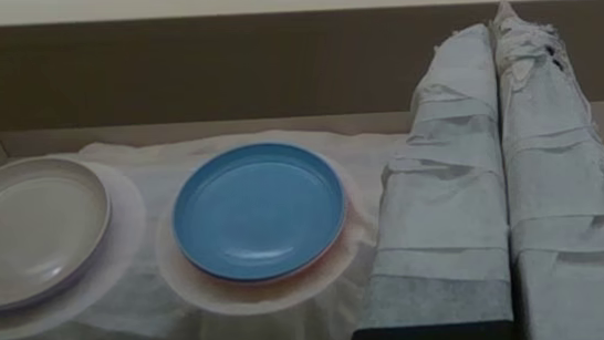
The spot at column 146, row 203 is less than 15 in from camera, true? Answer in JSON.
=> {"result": false}
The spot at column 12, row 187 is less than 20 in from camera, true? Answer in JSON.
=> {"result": false}
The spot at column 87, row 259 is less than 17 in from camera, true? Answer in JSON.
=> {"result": false}
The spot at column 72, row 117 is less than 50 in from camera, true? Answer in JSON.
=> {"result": true}
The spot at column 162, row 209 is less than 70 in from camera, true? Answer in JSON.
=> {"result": true}
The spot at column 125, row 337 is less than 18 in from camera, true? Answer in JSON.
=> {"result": false}
